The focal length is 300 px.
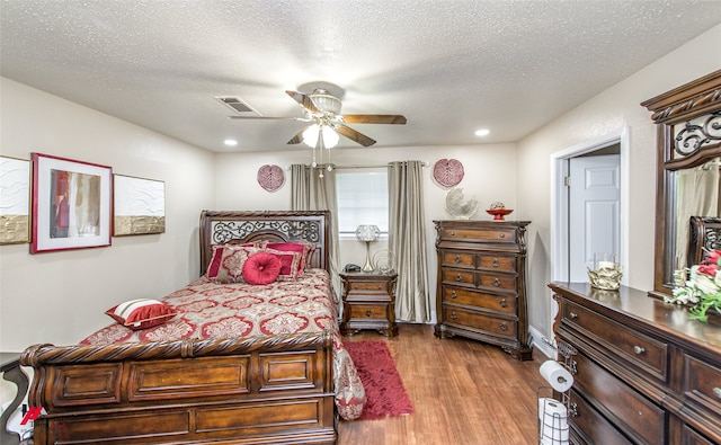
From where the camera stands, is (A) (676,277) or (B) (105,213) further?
(B) (105,213)

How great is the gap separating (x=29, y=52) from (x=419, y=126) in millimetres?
2918

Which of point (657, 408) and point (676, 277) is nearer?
point (657, 408)

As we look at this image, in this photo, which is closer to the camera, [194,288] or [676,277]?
[676,277]

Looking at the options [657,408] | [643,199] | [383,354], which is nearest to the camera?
[657,408]

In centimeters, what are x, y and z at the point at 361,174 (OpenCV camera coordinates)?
(1, -69, 436)

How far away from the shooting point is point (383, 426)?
2160mm

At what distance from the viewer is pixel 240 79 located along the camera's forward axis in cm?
207

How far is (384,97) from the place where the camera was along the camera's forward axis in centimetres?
238

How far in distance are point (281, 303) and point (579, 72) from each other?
266cm

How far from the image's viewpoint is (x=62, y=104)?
7.80ft

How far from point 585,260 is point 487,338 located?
4.13 feet

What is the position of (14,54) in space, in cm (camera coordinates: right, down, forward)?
(-197, -96, 173)

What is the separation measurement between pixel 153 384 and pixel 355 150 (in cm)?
338

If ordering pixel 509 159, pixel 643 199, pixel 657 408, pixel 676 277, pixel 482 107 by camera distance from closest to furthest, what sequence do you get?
pixel 657 408, pixel 676 277, pixel 643 199, pixel 482 107, pixel 509 159

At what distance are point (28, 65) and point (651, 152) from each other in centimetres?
386

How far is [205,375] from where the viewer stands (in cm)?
180

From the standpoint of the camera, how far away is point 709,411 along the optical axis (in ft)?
3.43

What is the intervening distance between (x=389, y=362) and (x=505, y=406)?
1090mm

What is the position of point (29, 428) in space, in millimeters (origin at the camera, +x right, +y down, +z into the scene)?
(-1854, 1156, 1707)

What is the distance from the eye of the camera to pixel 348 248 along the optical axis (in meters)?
4.37

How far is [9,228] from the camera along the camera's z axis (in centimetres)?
201

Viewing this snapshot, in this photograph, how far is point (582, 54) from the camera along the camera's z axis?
1769 millimetres
